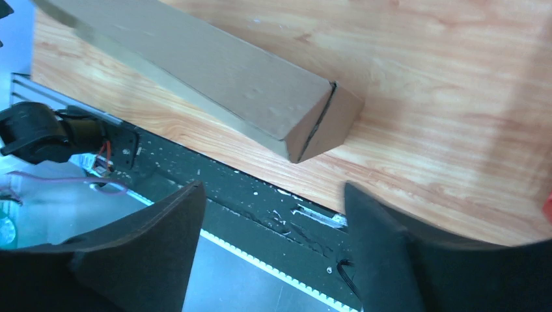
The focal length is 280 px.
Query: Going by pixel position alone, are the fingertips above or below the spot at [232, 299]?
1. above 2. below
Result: 1
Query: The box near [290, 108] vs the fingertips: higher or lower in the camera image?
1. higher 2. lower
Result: 1
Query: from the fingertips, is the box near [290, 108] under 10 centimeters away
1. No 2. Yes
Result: 2
